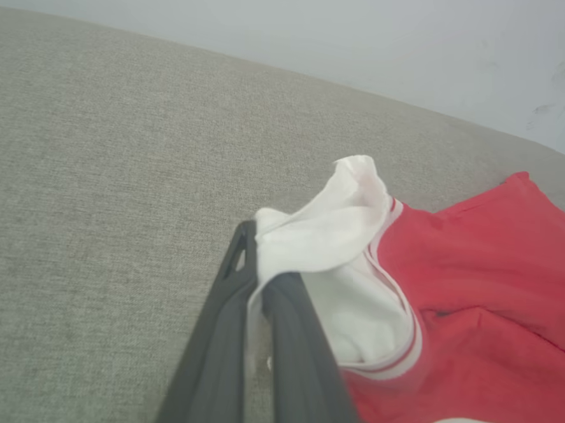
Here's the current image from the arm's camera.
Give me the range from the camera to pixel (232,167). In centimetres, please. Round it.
around 23 cm
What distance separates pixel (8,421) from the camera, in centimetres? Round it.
around 11 cm
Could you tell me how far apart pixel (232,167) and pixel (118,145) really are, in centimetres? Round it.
around 8 cm
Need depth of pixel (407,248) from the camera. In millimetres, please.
around 232 mm
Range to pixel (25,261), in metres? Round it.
around 0.15 m
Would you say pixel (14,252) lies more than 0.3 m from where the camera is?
no
